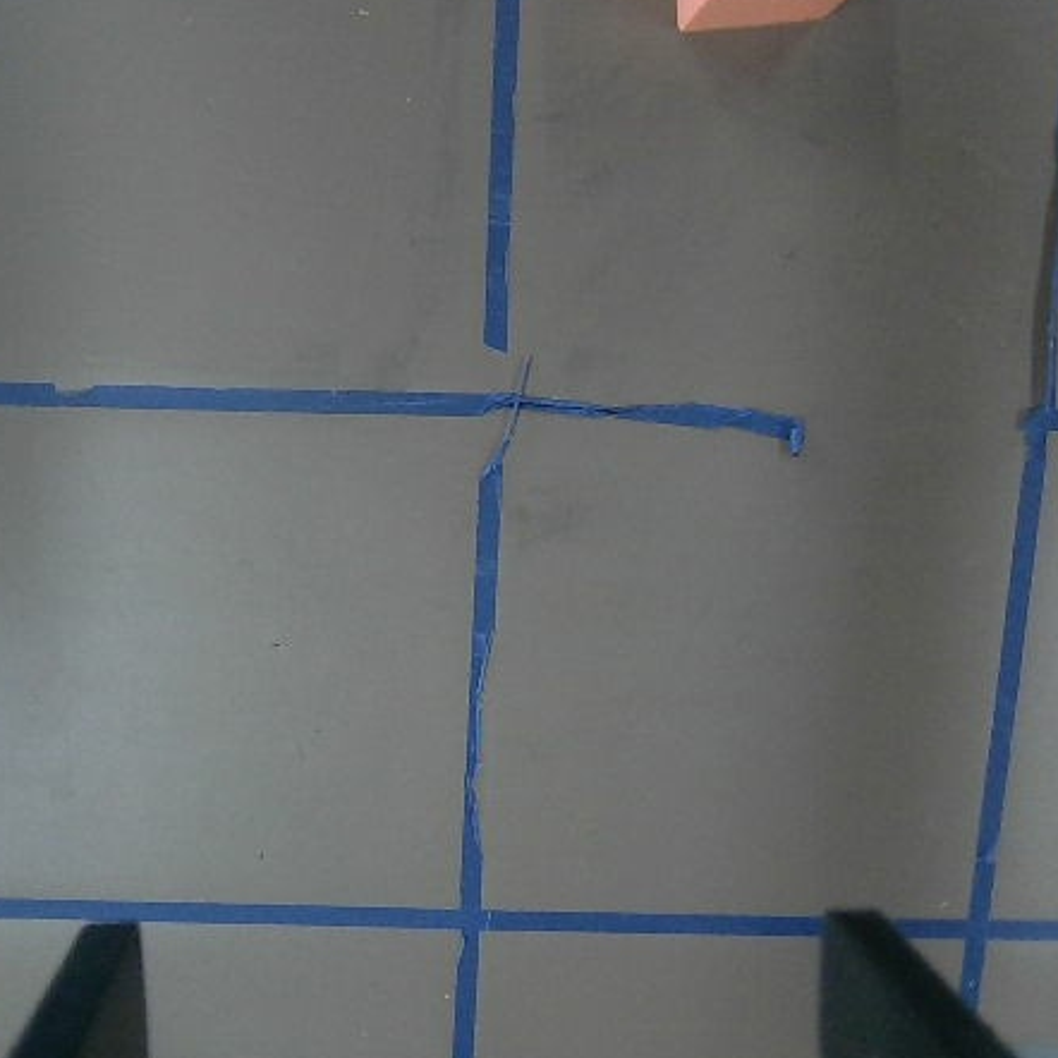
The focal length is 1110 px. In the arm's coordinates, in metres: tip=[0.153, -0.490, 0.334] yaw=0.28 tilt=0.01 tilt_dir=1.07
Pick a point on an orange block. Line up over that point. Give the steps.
Orange block: pixel (779, 1)
Spot straight below the gripper: (420, 601)
Offset right in the picture: about 0.140 m
Offset up in the picture: about 0.236 m
Picture right, in the arm's axes = (cos(yaw), sin(yaw)) = (cos(0.28), sin(0.28)) = (0.961, 0.276)
Picture up, in the arm's axes = (-sin(yaw), cos(yaw)) = (-0.276, 0.961)
Move = offset right * picture right + offset up * picture up = 0.140 * (0.961, 0.276) + 0.236 * (-0.276, 0.961) = (0.069, 0.265) m
New position = tip + move = (0.153, -0.490) + (0.069, 0.265) = (0.222, -0.225) m
Length of the move = sqrt(0.069^2 + 0.265^2) = 0.274 m
Lined up before the move (within 0.02 m)? 0.274 >= 0.02, so no
